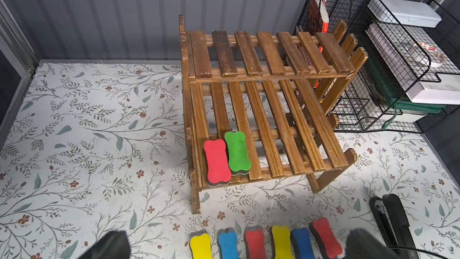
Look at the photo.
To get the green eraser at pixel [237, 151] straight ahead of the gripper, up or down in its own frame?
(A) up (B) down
(B)
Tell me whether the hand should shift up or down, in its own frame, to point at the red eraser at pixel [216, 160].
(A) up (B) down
(B)
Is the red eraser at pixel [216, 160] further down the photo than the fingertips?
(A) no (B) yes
(A)
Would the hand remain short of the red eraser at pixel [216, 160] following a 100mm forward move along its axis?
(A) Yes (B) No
(A)
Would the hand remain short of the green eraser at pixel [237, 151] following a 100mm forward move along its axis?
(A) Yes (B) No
(A)
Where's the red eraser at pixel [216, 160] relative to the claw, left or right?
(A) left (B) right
(A)
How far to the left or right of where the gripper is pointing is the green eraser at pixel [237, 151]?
6mm to the right
